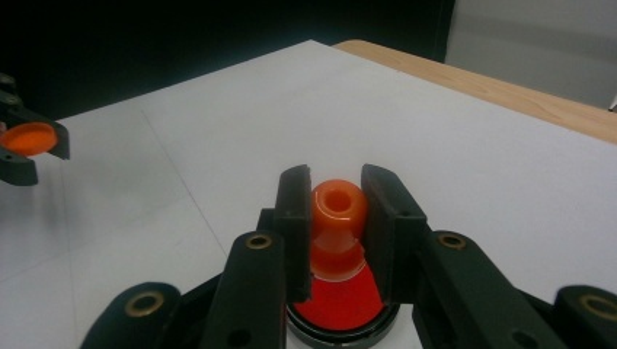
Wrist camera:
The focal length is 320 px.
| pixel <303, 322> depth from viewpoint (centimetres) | 16 |
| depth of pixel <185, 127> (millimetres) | 349 |
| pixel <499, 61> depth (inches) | 55 |
